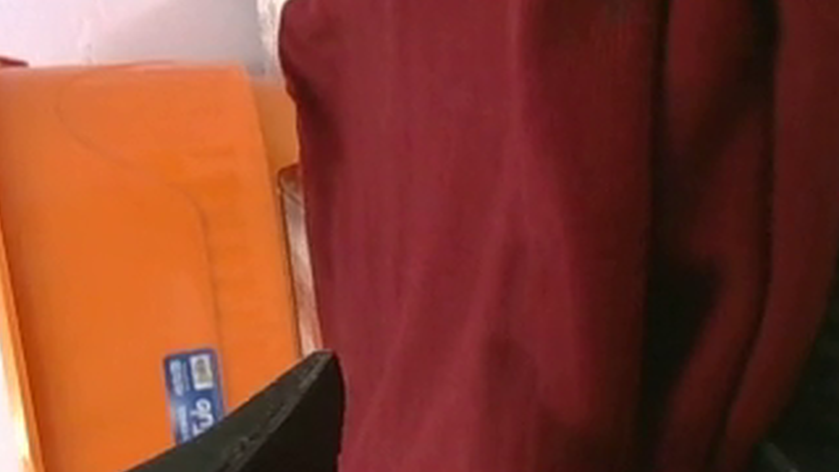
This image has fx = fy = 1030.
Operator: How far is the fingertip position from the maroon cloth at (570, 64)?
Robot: Measured at the fingertips, my distance to the maroon cloth at (570, 64) is 0.051 meters.
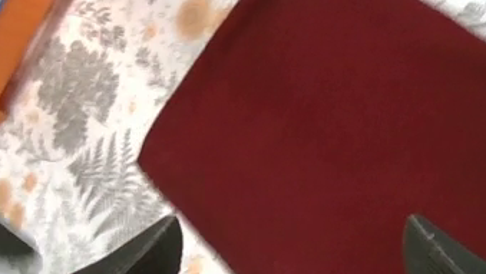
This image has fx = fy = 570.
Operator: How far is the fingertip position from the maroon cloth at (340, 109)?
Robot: Measured at the fingertips, my distance to the maroon cloth at (340, 109) is 0.205 meters.
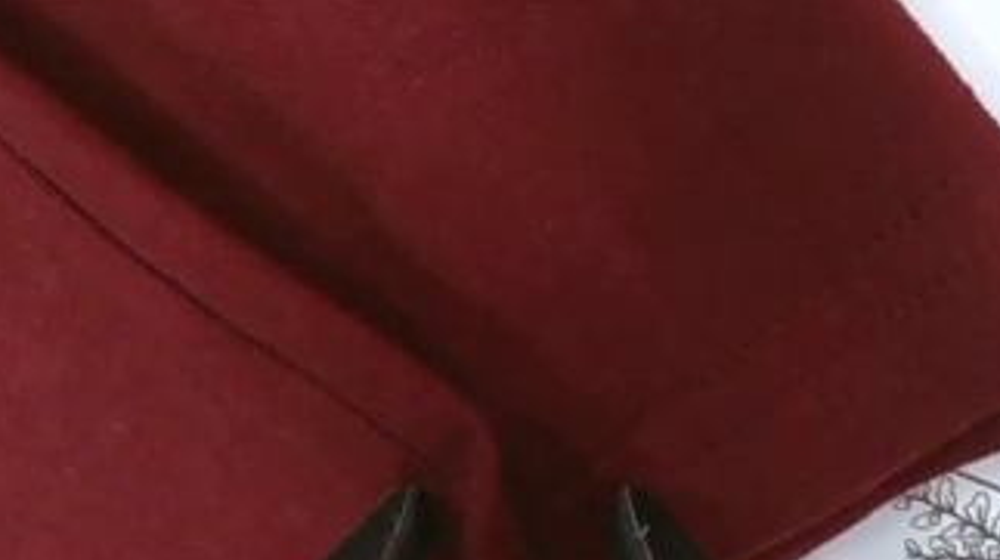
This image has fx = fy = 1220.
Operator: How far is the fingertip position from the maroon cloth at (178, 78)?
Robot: Measured at the fingertips, my distance to the maroon cloth at (178, 78) is 0.066 meters.
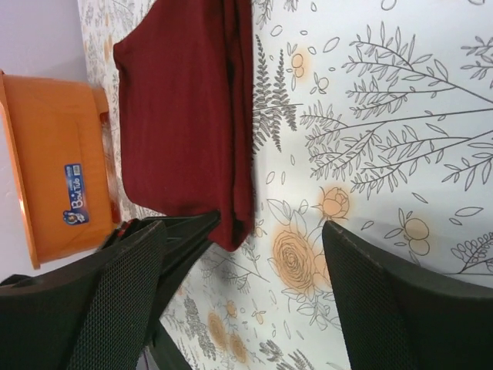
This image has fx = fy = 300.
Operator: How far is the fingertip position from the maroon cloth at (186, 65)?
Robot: Measured at the fingertips, my distance to the maroon cloth at (186, 65) is 0.167 meters.
